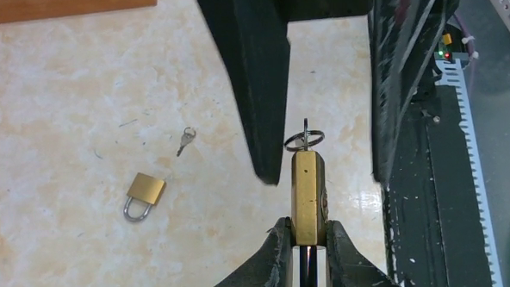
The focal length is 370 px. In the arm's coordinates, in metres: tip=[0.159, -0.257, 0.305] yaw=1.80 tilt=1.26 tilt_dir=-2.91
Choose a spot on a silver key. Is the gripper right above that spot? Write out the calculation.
Silver key: pixel (189, 134)
Where the gripper would land: (310, 230)
Offset right in the picture ~ -0.162 m
Offset up in the picture ~ 0.203 m
Picture right, in the arm's axes = (cos(yaw), sin(yaw)) = (cos(1.80), sin(1.80)) = (-0.227, 0.974)
Picture up, in the arm's axes = (-sin(yaw), cos(yaw)) = (-0.974, -0.227)
Move = offset right * picture right + offset up * picture up = -0.162 * (-0.227, 0.974) + 0.203 * (-0.974, -0.227) = (-0.161, -0.204) m
Target = tip + move = (0.159, -0.257) + (-0.161, -0.204) = (-0.002, -0.461) m
Distance to move = sqrt((-0.161)**2 + (-0.204)**2) = 0.260 m
Lined up (within 0.02 m)? 0.260 >= 0.02, so no
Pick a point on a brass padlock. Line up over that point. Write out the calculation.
Brass padlock: pixel (147, 186)
Where the gripper would land: (310, 230)
Offset right in the picture ~ -0.198 m
Offset up in the picture ~ 0.124 m
Picture right, in the arm's axes = (cos(yaw), sin(yaw)) = (cos(1.80), sin(1.80)) = (-0.227, 0.974)
Picture up, in the arm's axes = (-sin(yaw), cos(yaw)) = (-0.974, -0.227)
Move = offset right * picture right + offset up * picture up = -0.198 * (-0.227, 0.974) + 0.124 * (-0.974, -0.227) = (-0.076, -0.221) m
Target = tip + move = (0.159, -0.257) + (-0.076, -0.221) = (0.083, -0.478) m
Distance to move = sqrt((-0.076)**2 + (-0.221)**2) = 0.234 m
Already lined up (within 0.02 m)? 0.234 >= 0.02, so no
